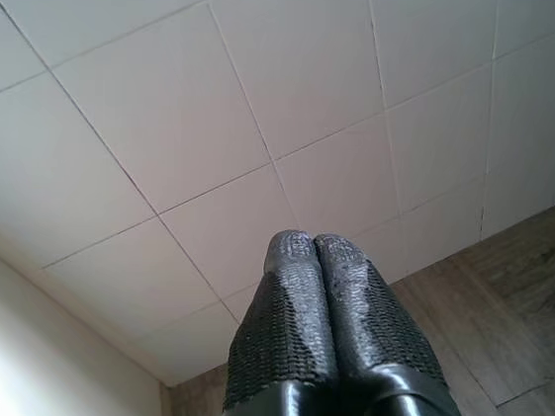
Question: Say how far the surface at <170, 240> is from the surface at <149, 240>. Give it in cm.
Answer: Looks like 3.2 cm.

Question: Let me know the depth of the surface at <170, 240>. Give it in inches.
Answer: Its depth is about 25.5 in.

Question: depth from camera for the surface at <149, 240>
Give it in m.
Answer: 0.635 m or so.

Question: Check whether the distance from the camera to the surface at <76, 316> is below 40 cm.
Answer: no

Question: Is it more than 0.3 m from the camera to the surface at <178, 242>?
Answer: yes

